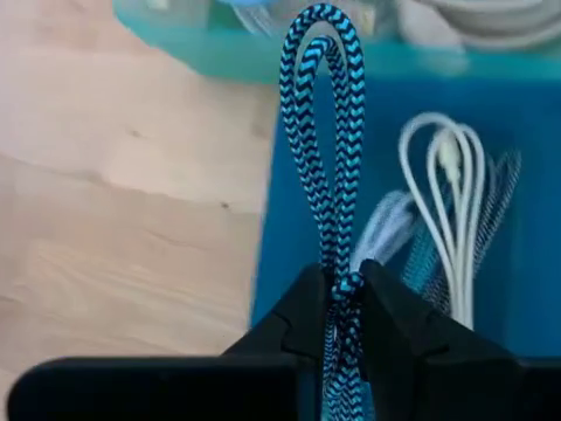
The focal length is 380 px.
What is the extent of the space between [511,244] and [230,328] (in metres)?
0.16

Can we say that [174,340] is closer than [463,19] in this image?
No

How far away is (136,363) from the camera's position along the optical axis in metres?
0.04

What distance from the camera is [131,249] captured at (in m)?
0.26

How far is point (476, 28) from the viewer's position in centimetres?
18.4

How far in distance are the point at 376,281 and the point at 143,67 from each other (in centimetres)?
24.4

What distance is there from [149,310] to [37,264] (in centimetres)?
9.5

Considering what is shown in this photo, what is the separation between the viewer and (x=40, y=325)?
0.888 feet

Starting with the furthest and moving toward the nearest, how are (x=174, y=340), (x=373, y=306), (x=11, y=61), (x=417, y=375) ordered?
(x=11, y=61) > (x=174, y=340) > (x=373, y=306) > (x=417, y=375)

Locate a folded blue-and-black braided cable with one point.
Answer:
(327,139)

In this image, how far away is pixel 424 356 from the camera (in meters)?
0.06

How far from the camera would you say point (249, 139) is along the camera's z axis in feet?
0.79

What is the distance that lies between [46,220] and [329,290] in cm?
25.8

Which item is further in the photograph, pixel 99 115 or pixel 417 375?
pixel 99 115

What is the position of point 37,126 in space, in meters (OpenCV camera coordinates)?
(-0.179, -0.062, 0.288)

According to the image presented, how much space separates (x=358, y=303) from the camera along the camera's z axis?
3.56 inches

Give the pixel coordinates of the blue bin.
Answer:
(558,211)

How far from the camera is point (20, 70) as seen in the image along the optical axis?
29.9 cm

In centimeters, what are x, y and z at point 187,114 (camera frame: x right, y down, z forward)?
(-6.1, -6.4, 25.5)
